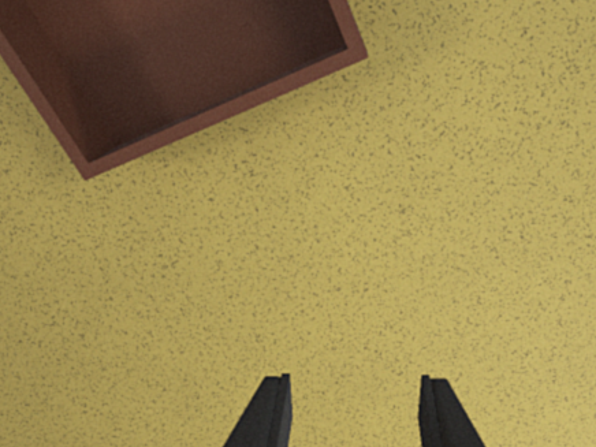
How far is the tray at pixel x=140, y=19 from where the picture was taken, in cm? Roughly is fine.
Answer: 25 cm
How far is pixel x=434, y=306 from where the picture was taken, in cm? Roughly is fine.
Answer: 30 cm
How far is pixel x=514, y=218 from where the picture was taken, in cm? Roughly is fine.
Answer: 27 cm
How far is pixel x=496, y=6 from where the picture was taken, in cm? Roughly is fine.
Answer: 23 cm
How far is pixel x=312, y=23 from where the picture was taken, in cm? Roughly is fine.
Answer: 24 cm
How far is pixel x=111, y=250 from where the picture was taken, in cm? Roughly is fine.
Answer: 31 cm
